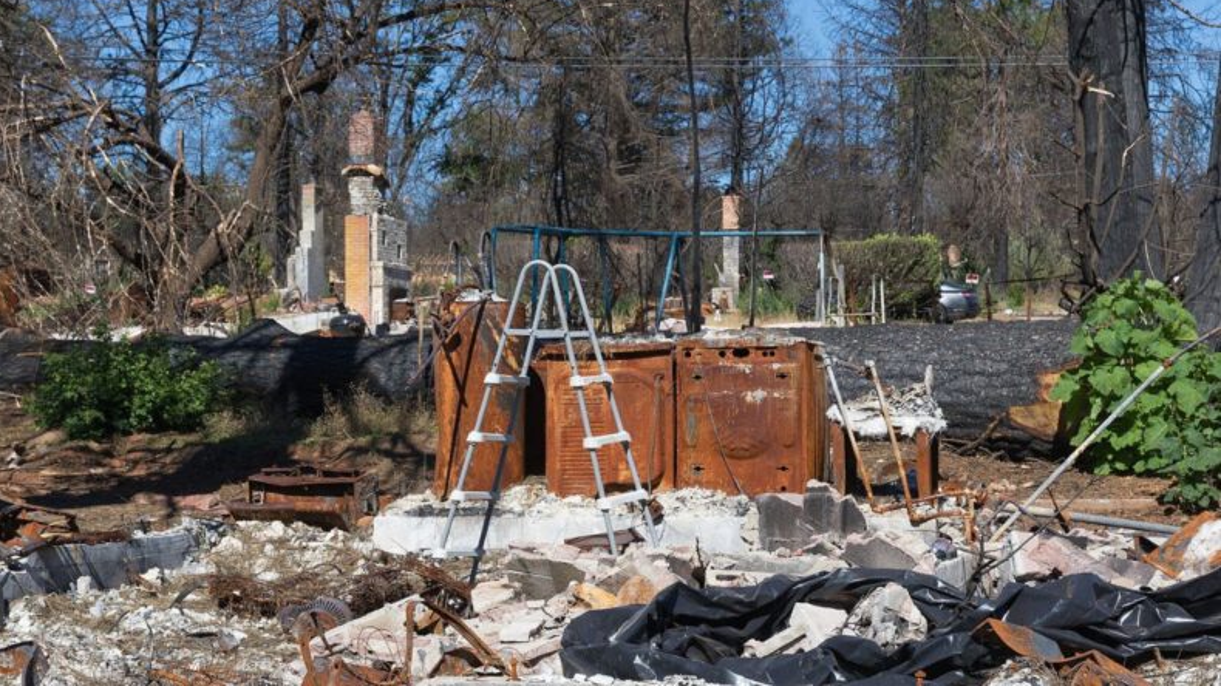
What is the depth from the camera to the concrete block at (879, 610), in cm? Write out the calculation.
Edges: (842, 629), (928, 629)
Physical size across the view: about 31.9 cm
Size in the image = 928 - 842 = 86 px
Focal length: about 1460 px
Depth = focal length * physical size / size in the image = 1460 * 31.9 / 86 = 541.6 cm
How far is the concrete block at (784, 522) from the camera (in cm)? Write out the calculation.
Edges: (784, 493), (784, 549)
Physical size across the view: about 29.7 cm
Size in the image = 549 - 493 = 56 px
Depth = focal length * physical size / size in the image = 1460 * 29.7 / 56 = 774.3 cm
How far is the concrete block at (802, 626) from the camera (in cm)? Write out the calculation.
Edges: (747, 656), (833, 607)
Physical size across the view: about 36.5 cm
Size in the image = sqrt((833 - 747)^2 + (656 - 607)^2) = 99 px
Depth = focal length * physical size / size in the image = 1460 * 36.5 / 99 = 538.3 cm
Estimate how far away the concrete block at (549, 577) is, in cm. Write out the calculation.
Edges: (505, 573), (585, 577)
Physical size across the view: about 36.9 cm
Size in the image = sqrt((585 - 505)^2 + (577 - 573)^2) = 80 px
Depth = focal length * physical size / size in the image = 1460 * 36.9 / 80 = 673.4 cm
